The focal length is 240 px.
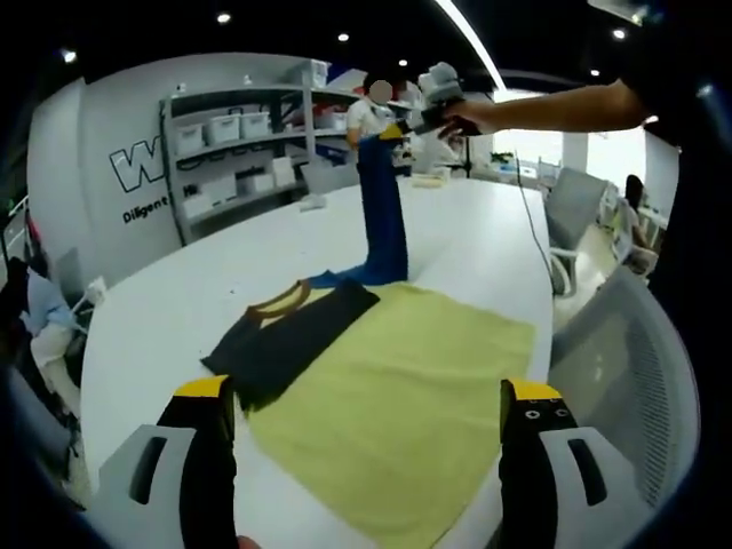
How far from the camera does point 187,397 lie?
0.072m

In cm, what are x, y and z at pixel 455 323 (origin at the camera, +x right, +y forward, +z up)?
(13.2, 35.7, -7.6)

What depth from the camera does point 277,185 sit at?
2.266 metres

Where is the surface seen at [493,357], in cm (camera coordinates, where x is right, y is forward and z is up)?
(16.8, 28.9, -11.4)

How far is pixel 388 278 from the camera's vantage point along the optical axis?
0.470 meters

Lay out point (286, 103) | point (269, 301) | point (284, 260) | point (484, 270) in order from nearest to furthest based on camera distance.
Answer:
point (269, 301)
point (484, 270)
point (284, 260)
point (286, 103)

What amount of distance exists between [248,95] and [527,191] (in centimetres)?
268.4

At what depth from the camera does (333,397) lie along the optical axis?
10.08 inches

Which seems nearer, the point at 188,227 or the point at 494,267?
the point at 494,267

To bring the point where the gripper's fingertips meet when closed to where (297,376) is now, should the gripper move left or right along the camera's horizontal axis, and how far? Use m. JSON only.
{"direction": "left", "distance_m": 0.091}

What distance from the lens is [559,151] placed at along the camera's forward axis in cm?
360.0

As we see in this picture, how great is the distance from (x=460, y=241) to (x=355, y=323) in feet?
1.350

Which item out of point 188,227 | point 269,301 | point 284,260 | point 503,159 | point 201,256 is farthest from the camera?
point 503,159

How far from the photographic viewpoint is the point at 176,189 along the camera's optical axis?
4.555 ft

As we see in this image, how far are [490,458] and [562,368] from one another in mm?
195

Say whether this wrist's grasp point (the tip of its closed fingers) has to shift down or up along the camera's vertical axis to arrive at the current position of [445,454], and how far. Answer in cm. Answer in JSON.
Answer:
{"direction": "down", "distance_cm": 12.9}

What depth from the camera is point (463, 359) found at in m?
0.293

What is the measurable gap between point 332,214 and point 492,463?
939mm

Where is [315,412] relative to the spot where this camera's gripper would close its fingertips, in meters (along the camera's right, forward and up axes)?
(-0.060, 0.113, -0.105)

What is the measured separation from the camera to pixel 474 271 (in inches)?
19.39

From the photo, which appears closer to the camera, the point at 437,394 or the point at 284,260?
the point at 437,394

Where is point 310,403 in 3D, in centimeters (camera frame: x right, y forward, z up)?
(-7.0, 24.8, -15.0)

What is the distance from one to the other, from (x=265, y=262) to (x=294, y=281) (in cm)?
15.2

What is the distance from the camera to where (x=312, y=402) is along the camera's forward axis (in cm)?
24.9

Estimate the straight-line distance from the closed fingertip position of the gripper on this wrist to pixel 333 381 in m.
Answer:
0.178

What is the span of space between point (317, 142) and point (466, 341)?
3.559 metres

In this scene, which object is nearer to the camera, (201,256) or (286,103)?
(201,256)
